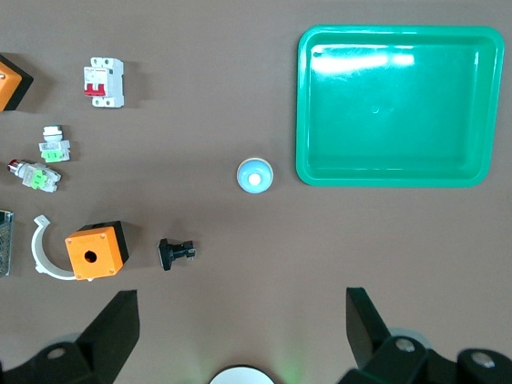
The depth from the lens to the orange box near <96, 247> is 23.2in.
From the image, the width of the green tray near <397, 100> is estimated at 13.0in.
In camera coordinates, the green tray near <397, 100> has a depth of 23.8in.
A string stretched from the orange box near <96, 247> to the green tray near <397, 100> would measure 22.4in.
